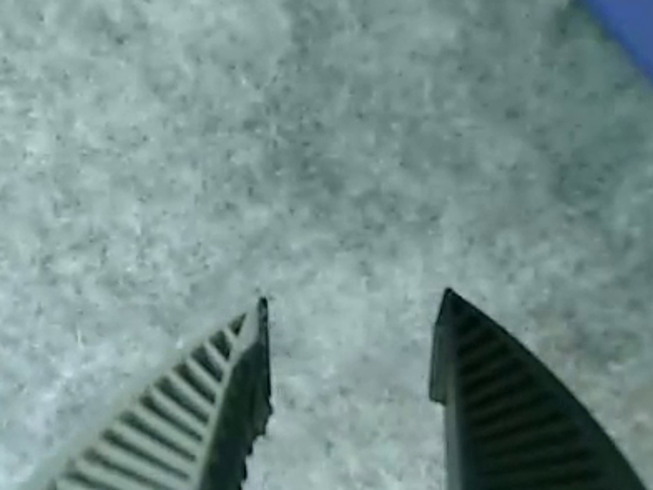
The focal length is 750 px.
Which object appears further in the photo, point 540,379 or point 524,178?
point 524,178

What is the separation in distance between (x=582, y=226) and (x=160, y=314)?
80 mm

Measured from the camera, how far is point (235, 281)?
0.461 ft

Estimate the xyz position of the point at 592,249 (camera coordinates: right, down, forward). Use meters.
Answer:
(0.048, 0.001, 0.134)

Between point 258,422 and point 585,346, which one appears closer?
point 258,422

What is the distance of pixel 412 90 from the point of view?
127 millimetres

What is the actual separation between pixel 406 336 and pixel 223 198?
0.043 metres

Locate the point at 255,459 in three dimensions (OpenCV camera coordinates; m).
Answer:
(-0.014, 0.043, 0.153)

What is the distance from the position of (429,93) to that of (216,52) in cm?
3.7

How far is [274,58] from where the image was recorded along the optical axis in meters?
0.127

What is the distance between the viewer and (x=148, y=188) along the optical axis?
5.35 inches

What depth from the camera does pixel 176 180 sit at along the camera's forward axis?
5.31 inches

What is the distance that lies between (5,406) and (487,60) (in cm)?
11.4

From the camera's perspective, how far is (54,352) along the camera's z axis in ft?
0.485

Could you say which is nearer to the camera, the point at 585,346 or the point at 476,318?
the point at 476,318

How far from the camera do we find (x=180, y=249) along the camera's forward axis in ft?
0.457

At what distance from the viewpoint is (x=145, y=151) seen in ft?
0.438

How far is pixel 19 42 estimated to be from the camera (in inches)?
5.04

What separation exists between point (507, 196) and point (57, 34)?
0.082 metres

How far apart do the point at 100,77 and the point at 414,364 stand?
7.7 cm

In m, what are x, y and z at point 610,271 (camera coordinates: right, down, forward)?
(0.052, 0.005, 0.135)
